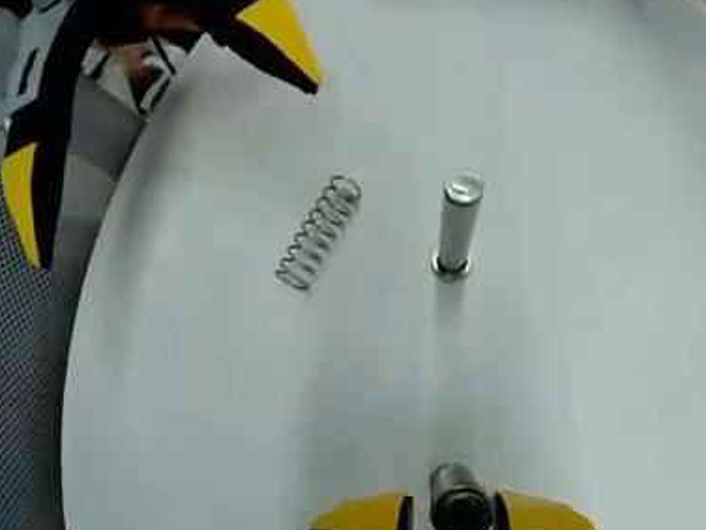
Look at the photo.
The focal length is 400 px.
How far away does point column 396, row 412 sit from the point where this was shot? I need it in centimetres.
14.0 centimetres

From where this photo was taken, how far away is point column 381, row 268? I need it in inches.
6.5 inches

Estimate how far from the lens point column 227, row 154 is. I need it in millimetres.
212 millimetres

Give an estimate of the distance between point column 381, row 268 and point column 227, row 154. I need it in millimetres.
116 millimetres

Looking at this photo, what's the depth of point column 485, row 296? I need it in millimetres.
153 millimetres

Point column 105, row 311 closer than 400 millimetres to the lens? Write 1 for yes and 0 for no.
1

